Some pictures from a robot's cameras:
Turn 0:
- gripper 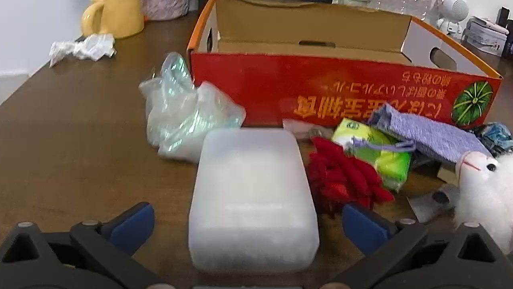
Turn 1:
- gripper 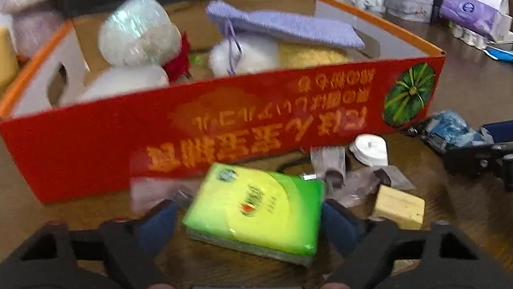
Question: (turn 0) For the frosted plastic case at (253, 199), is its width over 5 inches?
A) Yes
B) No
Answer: B

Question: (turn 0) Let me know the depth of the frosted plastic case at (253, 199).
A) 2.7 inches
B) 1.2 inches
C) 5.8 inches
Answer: C

